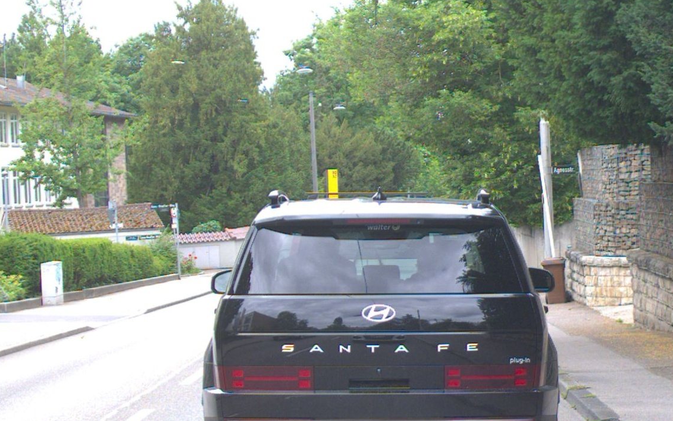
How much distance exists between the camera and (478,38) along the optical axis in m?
50.1

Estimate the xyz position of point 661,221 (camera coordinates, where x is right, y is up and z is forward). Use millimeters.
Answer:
(4812, -163, 30038)

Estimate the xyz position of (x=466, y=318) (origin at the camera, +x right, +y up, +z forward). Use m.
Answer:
(0.63, -0.52, 9.84)

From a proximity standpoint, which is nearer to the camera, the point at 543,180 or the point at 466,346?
the point at 466,346

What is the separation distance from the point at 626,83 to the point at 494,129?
34.6m

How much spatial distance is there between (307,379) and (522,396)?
3.40 ft

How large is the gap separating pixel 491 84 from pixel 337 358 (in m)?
44.3

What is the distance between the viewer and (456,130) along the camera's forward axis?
173 feet

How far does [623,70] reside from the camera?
2164 cm

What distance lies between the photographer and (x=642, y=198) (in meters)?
36.8

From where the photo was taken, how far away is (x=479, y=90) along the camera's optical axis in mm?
54959

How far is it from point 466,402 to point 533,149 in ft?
134

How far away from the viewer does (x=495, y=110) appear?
5075cm

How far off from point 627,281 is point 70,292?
18.4 metres

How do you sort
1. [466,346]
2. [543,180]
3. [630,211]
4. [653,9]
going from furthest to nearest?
[543,180]
[630,211]
[653,9]
[466,346]

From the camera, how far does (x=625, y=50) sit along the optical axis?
850 inches

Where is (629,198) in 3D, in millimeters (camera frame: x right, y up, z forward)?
(5358, 220, 37225)

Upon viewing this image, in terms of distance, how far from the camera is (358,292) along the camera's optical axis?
11.8m

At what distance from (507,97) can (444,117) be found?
223 cm

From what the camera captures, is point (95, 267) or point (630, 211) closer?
point (630, 211)

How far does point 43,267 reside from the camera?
51.2 m

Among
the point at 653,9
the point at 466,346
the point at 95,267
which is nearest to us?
the point at 466,346
